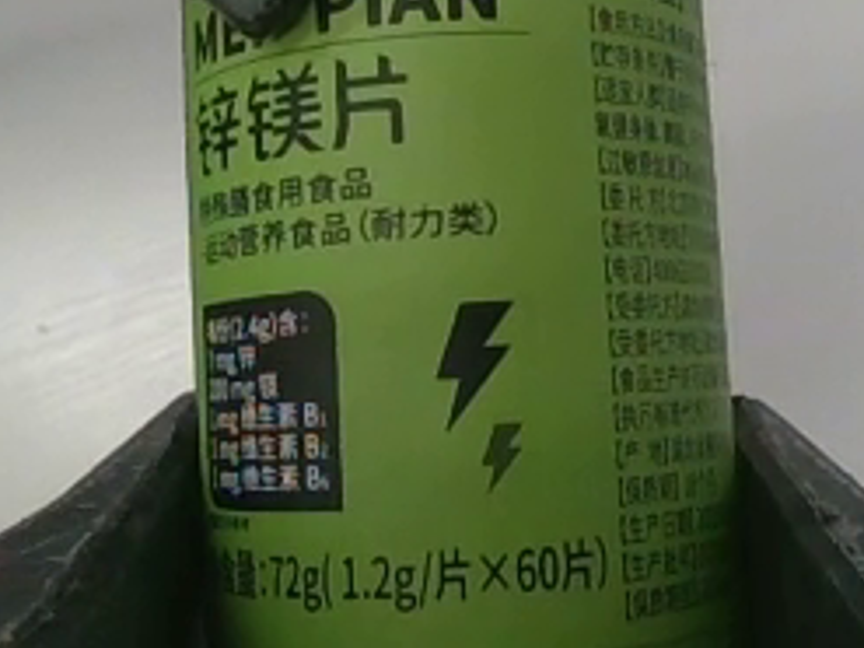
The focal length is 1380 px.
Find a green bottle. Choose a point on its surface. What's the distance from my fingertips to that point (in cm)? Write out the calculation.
Where the fingertips would meet: at (486, 433), depth ≈ 14.9 cm
Green bottle: at (463, 366), depth ≈ 10.8 cm
Forward = object depth - fingertip depth = 10.8 - 14.9 = -4.1 cm
Right of the fingertips ≈ -0.1 cm
Down from the fingertips ≈ -1.1 cm
Straight-line distance = sqrt(forward^2 + right^2 + down^2) = sqrt((-4.1)^2 + (-0.1)^2 + (-1.1)^2) = 4.2 cm
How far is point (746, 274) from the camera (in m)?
0.467
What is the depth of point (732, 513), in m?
0.123
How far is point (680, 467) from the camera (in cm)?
11.5
